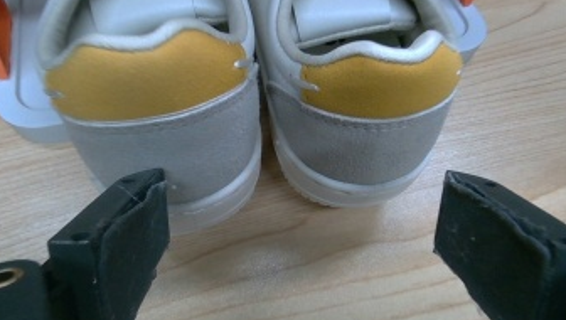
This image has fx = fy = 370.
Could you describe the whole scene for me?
Two shoes stand side by side with their heels facing the camera, on a light wood-grain surface. Pale grey-white pieces with rounded corners and bits of orange show on either side of them. Two black gripper jaws reach in from the lower left and lower right.
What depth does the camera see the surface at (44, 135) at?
15.5 cm.
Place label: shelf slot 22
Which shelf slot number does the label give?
The label gives shelf slot 22.
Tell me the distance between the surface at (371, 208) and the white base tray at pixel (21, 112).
~15.6 cm
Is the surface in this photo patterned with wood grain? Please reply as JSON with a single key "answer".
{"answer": "yes"}
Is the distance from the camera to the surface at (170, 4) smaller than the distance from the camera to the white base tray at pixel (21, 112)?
Yes
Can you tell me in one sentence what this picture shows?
A pair of grey and white shoes with yellow heel patches sits on a wood-grain surface, with two dark gripper jaws in the foreground.
